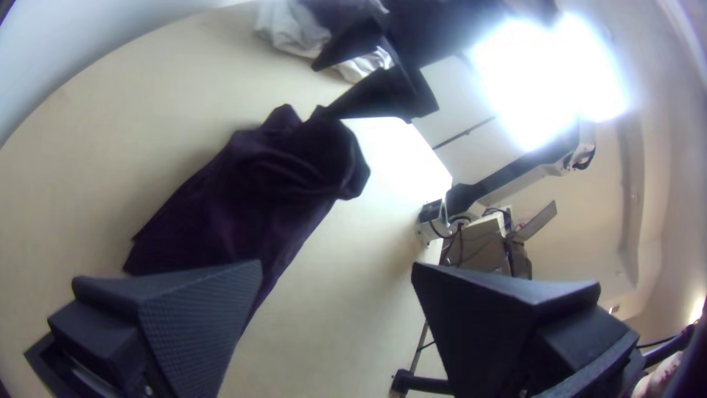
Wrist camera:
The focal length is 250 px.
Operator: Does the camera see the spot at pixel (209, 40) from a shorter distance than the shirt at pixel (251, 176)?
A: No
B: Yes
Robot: A: No
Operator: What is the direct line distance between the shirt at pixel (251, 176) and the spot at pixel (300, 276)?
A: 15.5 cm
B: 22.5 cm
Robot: A: 15.5 cm
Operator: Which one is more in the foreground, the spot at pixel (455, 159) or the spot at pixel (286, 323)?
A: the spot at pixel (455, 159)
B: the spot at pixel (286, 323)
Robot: B: the spot at pixel (286, 323)
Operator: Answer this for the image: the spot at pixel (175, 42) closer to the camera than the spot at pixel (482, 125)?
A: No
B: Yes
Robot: B: Yes
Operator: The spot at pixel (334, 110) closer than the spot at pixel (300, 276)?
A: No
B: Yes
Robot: B: Yes
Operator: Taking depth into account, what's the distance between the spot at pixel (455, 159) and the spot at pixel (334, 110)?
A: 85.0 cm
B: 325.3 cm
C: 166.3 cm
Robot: C: 166.3 cm
